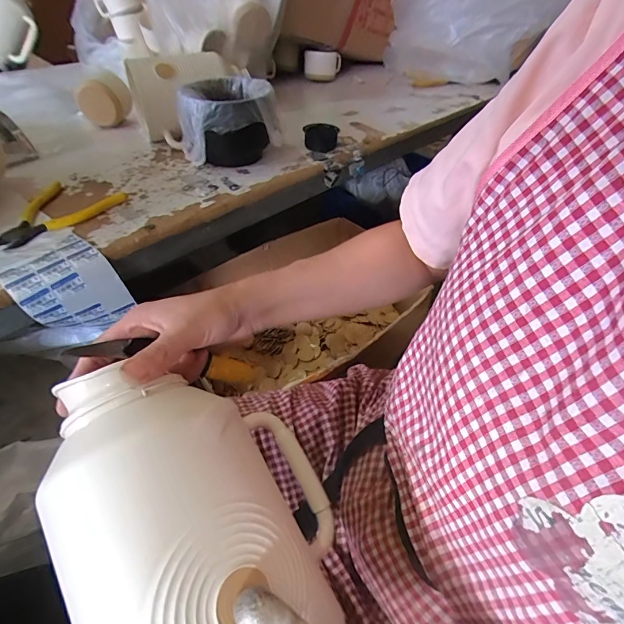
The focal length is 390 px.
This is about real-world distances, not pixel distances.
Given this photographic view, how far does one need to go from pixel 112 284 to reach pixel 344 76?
0.950 m

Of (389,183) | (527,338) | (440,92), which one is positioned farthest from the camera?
(389,183)

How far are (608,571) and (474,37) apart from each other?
108.6cm

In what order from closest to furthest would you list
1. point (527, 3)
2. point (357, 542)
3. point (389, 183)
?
point (357, 542) < point (527, 3) < point (389, 183)

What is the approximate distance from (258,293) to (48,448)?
376 millimetres

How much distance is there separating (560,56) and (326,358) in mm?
547

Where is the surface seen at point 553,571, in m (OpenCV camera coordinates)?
(0.110, 0.118, 0.179)

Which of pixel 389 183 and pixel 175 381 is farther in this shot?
pixel 389 183

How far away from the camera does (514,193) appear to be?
0.234 m

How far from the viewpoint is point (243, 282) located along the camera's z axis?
35.0cm

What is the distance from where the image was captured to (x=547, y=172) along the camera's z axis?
0.722ft

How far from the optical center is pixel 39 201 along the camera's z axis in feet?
1.898

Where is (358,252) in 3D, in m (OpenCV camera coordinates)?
(0.047, -0.059, 0.396)

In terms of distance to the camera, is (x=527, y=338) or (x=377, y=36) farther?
(x=377, y=36)

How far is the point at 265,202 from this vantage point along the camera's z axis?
2.112ft

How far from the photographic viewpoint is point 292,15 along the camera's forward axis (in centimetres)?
92.1

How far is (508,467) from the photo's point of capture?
0.647 ft

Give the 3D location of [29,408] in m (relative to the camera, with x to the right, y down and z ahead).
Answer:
(-0.468, 0.160, 0.653)

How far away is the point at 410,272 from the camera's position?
40.4cm

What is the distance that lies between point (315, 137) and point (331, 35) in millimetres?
511

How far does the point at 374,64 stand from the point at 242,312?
44.87 inches

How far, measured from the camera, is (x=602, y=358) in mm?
164
